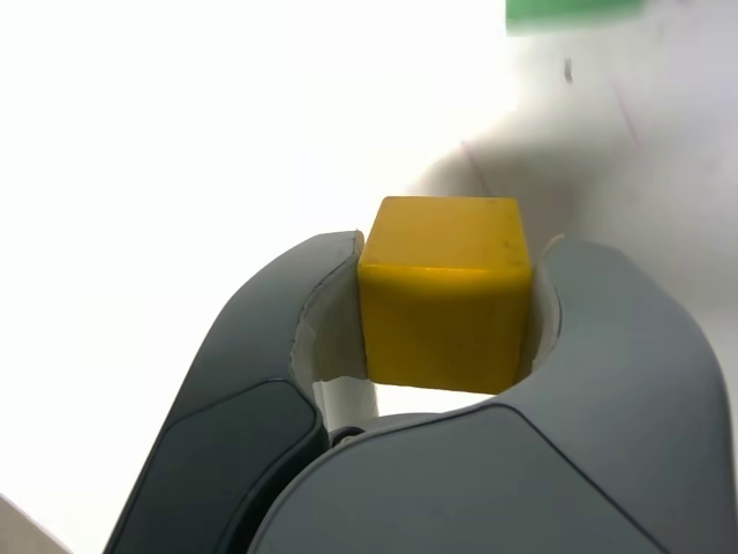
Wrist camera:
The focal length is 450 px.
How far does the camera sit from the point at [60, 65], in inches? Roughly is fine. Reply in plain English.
The estimated depth of the point at [60, 65] from the camera is 9 inches.
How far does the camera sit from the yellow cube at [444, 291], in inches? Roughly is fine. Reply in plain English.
The estimated depth of the yellow cube at [444, 291] from the camera is 4 inches.
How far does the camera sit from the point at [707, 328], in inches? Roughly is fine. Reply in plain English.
The estimated depth of the point at [707, 328] from the camera is 8 inches.
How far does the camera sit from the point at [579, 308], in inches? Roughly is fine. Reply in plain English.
The estimated depth of the point at [579, 308] from the camera is 3 inches.
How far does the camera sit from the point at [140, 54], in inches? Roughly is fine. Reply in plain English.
The estimated depth of the point at [140, 54] from the camera is 9 inches.
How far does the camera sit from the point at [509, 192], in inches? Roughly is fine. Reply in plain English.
The estimated depth of the point at [509, 192] from the camera is 8 inches.
